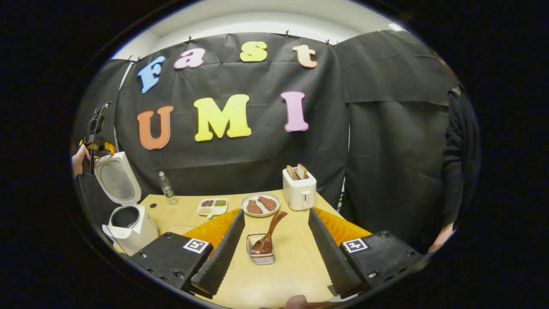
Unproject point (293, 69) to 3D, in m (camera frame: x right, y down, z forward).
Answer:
(0.128, -0.739, 0.820)

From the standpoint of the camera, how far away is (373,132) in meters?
0.758

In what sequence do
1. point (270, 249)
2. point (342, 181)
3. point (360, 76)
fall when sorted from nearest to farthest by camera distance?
point (270, 249)
point (360, 76)
point (342, 181)

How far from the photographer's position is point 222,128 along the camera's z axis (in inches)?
30.90

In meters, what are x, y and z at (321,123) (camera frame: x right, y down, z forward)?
(0.338, -0.282, 0.943)

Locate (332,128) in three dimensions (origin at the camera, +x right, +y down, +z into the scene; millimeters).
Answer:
(427, -250, 959)

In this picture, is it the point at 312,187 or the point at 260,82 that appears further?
the point at 260,82

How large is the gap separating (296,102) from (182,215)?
3.378 ft

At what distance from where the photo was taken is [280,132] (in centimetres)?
86.2

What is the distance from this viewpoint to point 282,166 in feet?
3.020

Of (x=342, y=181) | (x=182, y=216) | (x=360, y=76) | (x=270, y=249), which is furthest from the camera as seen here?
(x=342, y=181)

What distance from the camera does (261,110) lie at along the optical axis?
82.8 cm

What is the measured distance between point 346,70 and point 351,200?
49.83 inches

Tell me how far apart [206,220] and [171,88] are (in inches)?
36.55

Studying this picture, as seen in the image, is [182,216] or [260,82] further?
[260,82]

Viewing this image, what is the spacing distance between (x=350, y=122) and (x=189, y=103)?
3.857ft

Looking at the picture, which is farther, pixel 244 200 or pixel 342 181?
pixel 342 181

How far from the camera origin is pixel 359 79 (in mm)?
738

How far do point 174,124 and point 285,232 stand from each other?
90.4cm

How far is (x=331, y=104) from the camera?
920 mm

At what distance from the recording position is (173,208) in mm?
556

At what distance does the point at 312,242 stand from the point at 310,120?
0.832 meters

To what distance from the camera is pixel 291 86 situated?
2.763 feet
